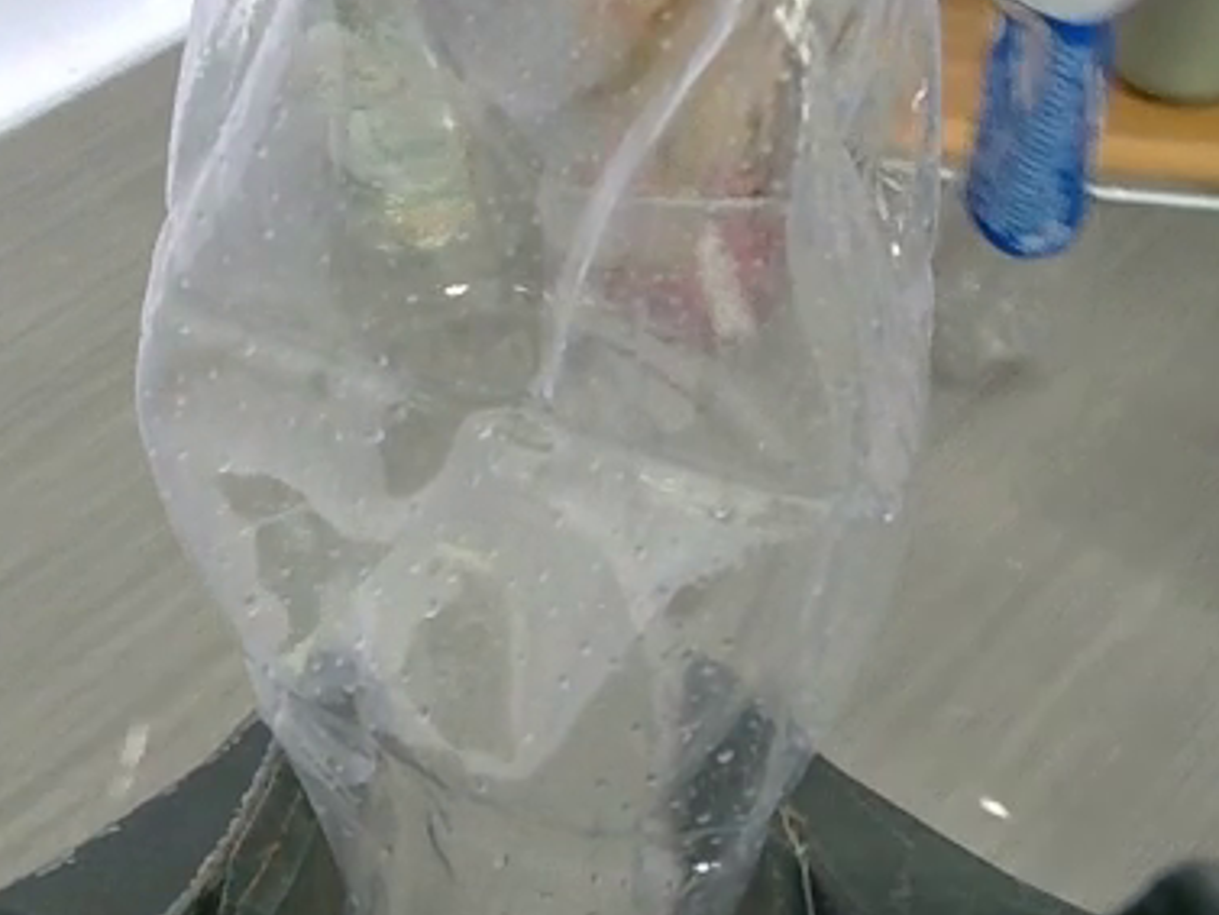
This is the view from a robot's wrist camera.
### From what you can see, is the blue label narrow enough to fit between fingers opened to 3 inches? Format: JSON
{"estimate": true}

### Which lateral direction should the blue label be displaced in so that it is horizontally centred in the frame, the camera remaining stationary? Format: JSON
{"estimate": "left"}

